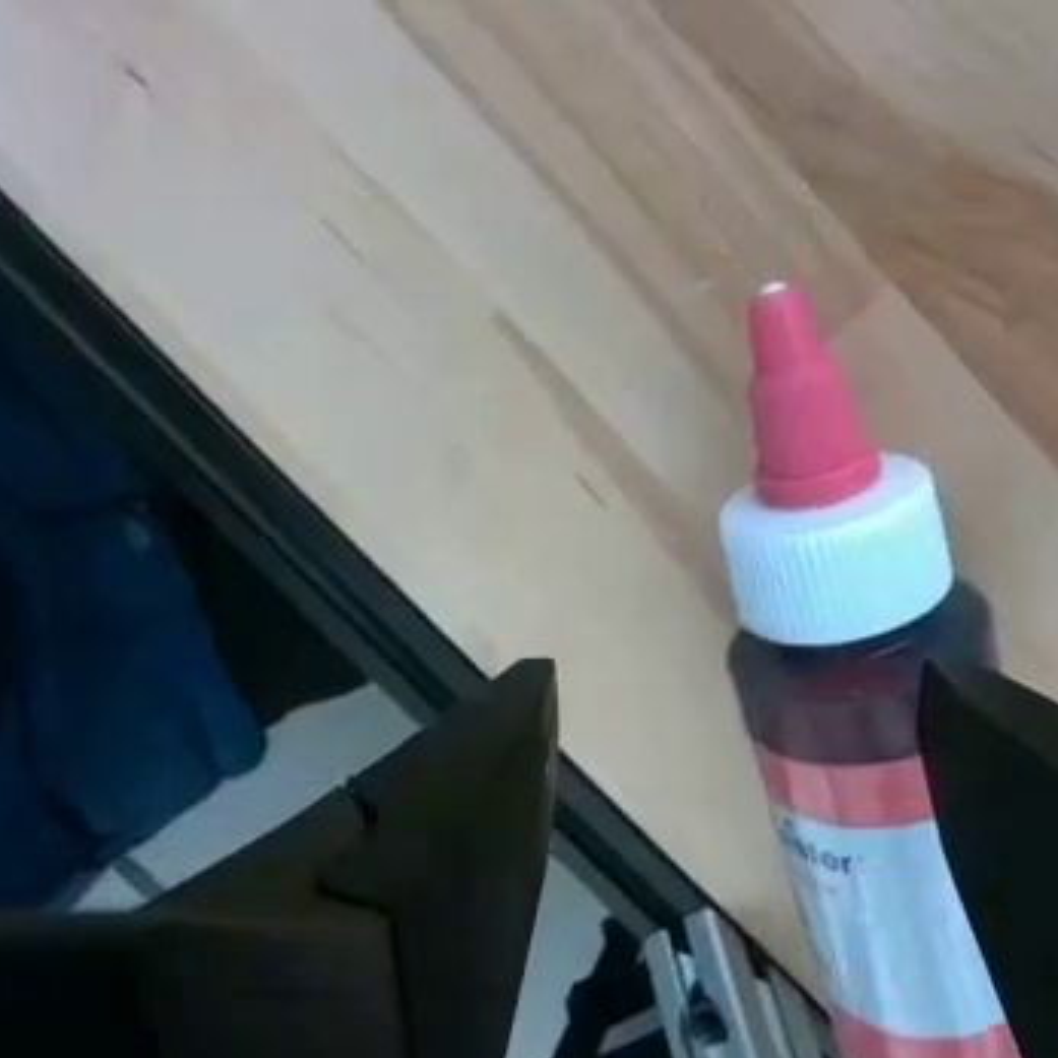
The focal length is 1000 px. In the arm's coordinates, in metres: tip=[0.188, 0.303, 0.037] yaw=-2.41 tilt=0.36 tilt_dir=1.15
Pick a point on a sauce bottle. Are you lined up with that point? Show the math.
Sauce bottle: at (839, 660)
Where the gripper would land: (793, 640)
Error right in the image: about 0.006 m
Error up in the image: about -0.001 m
Image right, in the arm's axes = (cos(yaw), sin(yaw)) = (cos(-2.41), sin(-2.41)) = (-0.744, -0.668)
Image up, in the arm's axes = (-sin(yaw), cos(yaw)) = (0.668, -0.744)
Move = error right * image right + error up * image up = 0.006 * (-0.744, -0.668) + (-0.001) * (0.668, -0.744) = (-0.005, -0.003) m
Target = tip + move = (0.188, 0.303) + (-0.005, -0.003) = (0.183, 0.300) m
Length of the move = sqrt((-0.005)^2 + (-0.003)^2) = 0.006 m
Lined up (within 0.02 m)? 0.006 < 0.02, so yes
